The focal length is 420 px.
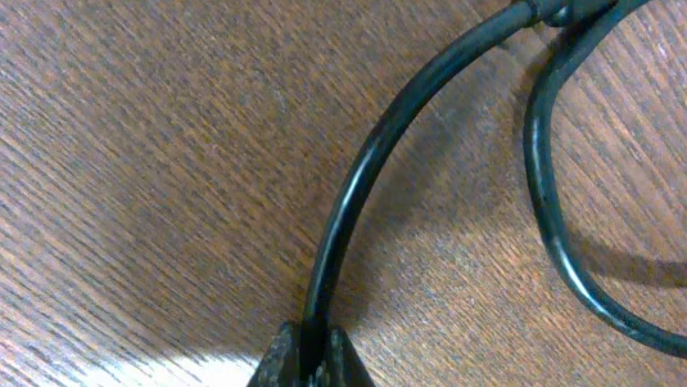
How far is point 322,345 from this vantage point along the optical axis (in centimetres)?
9.3

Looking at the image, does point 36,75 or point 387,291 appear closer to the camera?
point 36,75

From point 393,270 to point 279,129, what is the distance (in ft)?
0.143

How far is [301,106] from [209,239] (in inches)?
1.40

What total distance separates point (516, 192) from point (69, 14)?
4.22 inches

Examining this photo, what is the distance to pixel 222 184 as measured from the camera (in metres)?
0.089

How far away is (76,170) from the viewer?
0.266 feet

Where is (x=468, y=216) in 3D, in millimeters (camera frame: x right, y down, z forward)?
(31, 6, 106)

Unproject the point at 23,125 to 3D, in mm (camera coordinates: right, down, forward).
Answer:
(-63, -13, 77)

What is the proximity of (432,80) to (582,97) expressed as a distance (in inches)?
1.88

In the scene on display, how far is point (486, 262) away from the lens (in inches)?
4.28

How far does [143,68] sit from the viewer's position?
8.2 cm

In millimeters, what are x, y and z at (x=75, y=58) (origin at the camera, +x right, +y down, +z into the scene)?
(-53, -27, 78)

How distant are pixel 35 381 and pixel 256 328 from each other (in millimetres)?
48

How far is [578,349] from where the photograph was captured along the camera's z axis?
12.1 cm

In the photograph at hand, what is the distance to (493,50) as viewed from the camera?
0.101 meters

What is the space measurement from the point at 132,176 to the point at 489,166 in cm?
8.3

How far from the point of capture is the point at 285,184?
92 mm

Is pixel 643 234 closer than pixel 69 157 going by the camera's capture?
No

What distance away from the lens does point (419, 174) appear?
10.0 centimetres
